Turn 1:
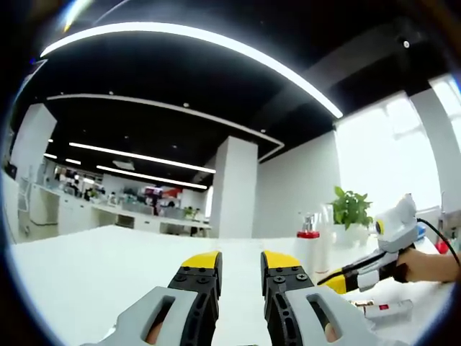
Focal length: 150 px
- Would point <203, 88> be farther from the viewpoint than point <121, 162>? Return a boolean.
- false
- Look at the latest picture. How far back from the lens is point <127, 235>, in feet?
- 1.8 feet
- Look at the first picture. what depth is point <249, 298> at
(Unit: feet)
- 0.7 feet
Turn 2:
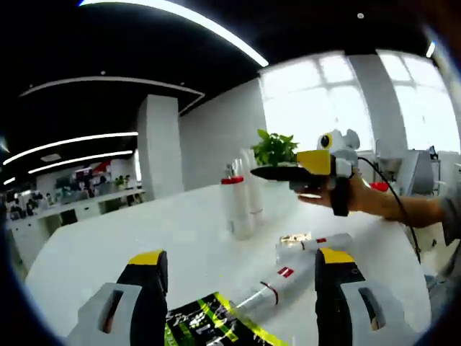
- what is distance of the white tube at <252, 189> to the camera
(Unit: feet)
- 1.2 feet
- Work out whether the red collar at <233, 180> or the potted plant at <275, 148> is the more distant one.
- the potted plant
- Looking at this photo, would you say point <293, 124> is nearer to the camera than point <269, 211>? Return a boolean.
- false
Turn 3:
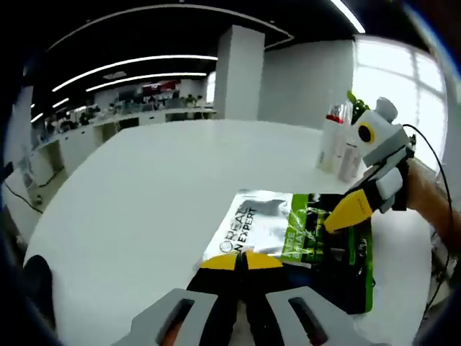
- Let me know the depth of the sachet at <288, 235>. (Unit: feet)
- 0.5 feet
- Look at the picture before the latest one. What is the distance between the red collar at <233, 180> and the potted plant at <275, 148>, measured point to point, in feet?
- 2.4 feet
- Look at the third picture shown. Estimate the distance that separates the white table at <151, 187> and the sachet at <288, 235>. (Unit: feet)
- 0.6 feet
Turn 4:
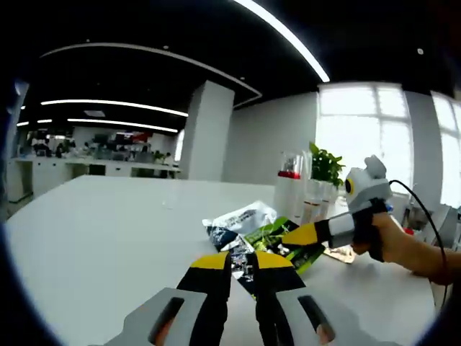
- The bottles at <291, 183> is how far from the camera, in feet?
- 0.9 feet
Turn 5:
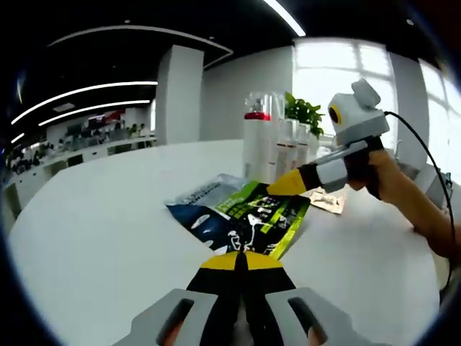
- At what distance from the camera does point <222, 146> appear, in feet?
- 2.6 feet
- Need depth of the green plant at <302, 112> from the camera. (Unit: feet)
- 2.6 feet
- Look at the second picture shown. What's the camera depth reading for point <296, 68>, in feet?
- 6.3 feet
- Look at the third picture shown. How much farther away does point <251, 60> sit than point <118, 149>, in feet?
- 5.9 feet
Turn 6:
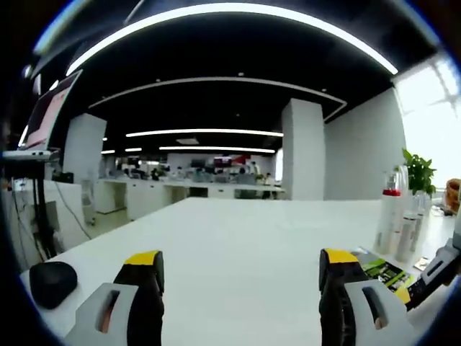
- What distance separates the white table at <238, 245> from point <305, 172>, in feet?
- 8.6 feet
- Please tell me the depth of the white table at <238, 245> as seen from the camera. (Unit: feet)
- 1.0 feet
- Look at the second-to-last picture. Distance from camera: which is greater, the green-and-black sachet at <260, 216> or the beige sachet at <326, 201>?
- the beige sachet
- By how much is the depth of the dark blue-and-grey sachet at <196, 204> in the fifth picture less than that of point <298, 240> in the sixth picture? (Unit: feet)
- 0.4 feet
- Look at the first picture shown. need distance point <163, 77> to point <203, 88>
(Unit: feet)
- 2.4 feet
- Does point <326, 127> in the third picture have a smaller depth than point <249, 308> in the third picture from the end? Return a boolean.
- false
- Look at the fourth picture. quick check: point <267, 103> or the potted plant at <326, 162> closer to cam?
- the potted plant at <326, 162>
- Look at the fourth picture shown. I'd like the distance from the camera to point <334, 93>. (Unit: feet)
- 6.3 feet
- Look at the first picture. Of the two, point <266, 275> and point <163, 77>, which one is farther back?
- point <163, 77>
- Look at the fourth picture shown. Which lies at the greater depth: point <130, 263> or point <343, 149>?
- point <343, 149>
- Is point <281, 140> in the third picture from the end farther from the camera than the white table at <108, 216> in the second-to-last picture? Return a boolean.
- true
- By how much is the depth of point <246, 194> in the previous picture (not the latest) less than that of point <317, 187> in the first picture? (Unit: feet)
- 7.6 feet
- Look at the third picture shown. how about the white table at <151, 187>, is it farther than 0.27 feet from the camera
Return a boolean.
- true
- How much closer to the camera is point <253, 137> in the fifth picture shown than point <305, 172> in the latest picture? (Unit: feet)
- 7.7 feet
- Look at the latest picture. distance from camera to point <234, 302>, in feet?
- 0.4 feet
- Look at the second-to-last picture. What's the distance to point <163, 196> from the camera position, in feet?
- 0.7 feet
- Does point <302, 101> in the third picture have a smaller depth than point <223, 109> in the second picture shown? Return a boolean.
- true
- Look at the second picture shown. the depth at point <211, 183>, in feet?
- 11.2 feet
